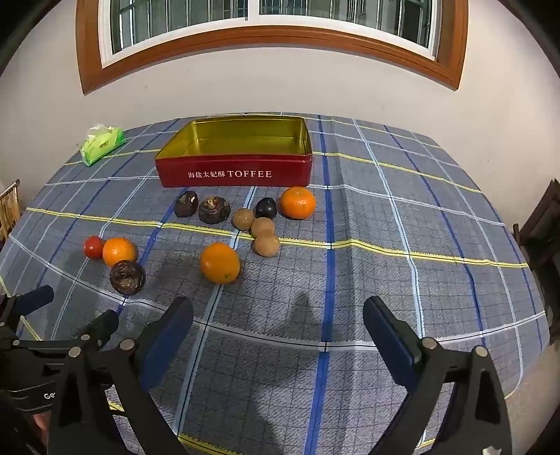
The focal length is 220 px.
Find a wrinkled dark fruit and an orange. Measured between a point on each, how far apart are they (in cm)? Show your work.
Wrinkled dark fruit: pixel (214, 209), depth ~ 23.6 cm
Orange: pixel (220, 266), depth ~ 18.1 cm
Gap across the image ~ 6.1 cm
Depth gap = 23.6 - 18.1 = 5.5 cm
Distance = sqrt(gap across the image**2 + depth gap**2) = sqrt(6.1**2 + 5.5**2) = 8.2 cm
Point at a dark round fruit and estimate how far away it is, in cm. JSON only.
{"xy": [127, 277], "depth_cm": 17.2}
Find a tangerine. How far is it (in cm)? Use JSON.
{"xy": [117, 250], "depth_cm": 17.8}
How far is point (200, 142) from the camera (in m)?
0.402
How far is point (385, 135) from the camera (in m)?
0.486
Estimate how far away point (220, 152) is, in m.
0.368
